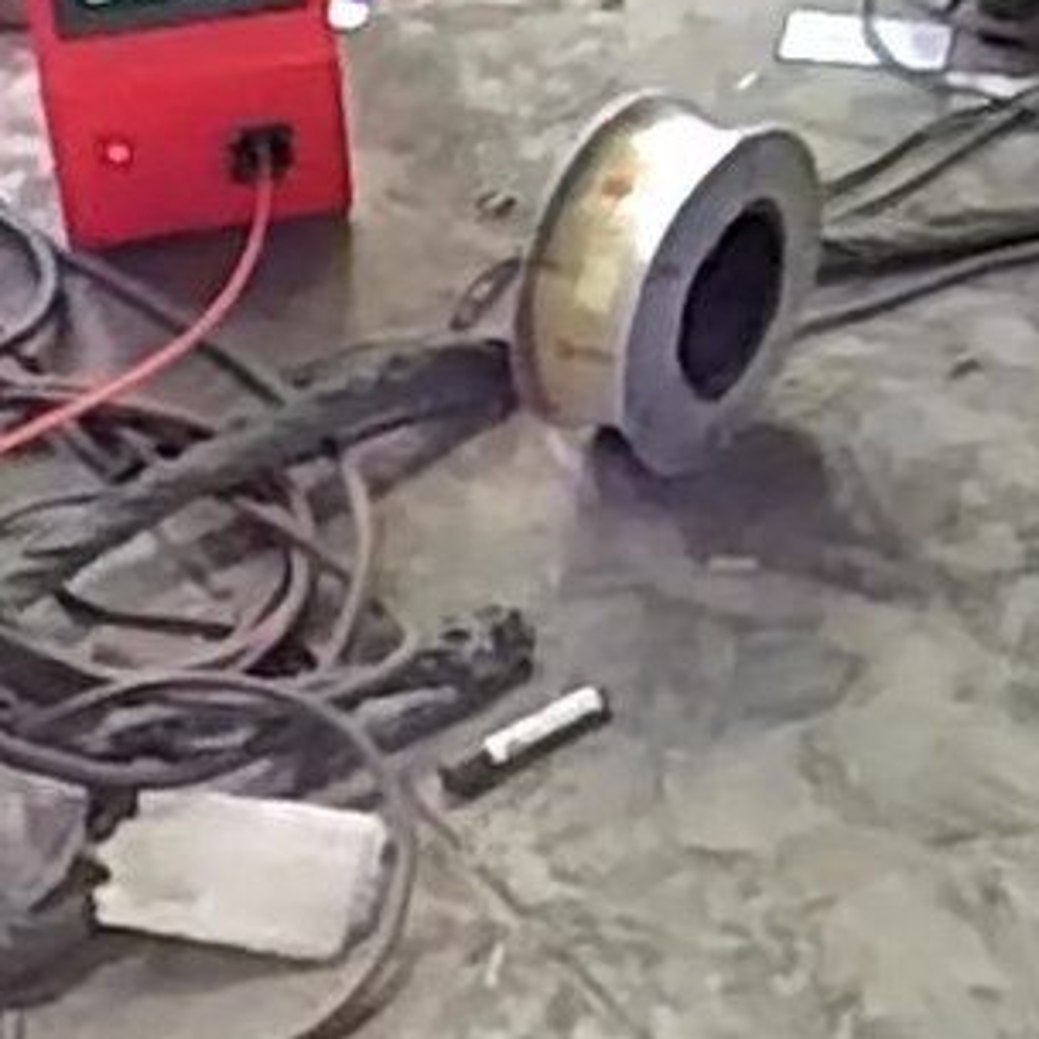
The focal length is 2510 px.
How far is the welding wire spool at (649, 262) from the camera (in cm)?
185.9
